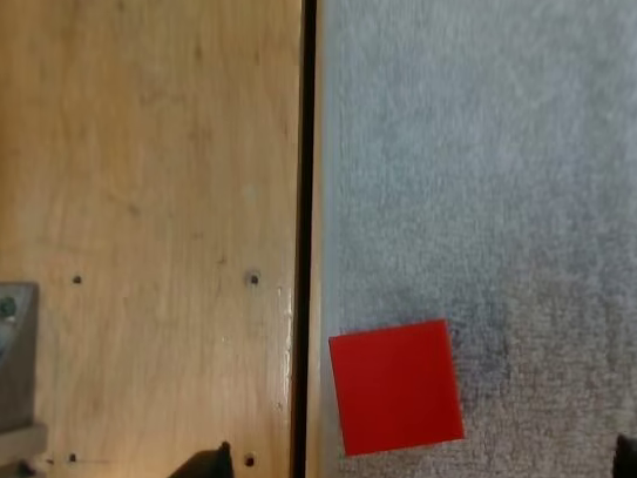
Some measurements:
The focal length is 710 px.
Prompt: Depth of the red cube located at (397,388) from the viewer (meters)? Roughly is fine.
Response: Looks like 0.23 m.

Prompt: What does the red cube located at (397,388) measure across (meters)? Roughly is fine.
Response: Looks like 0.04 m.

